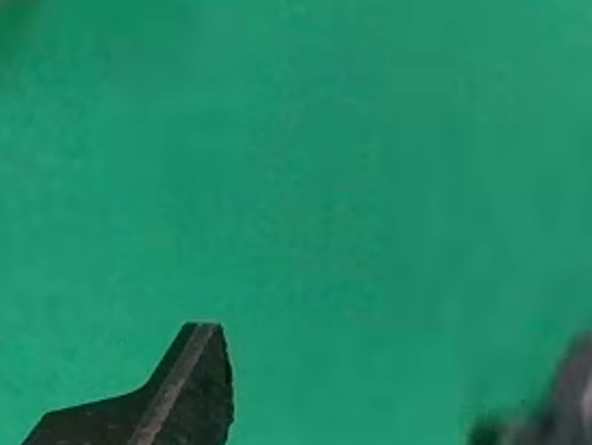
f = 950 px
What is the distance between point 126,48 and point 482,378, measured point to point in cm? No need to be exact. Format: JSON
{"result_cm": 11}

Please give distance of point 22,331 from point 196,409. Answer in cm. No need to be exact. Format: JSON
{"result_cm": 10}

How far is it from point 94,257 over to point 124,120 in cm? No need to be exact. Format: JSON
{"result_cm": 3}

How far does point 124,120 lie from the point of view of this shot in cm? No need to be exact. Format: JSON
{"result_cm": 23}

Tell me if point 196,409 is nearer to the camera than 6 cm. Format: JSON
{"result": false}

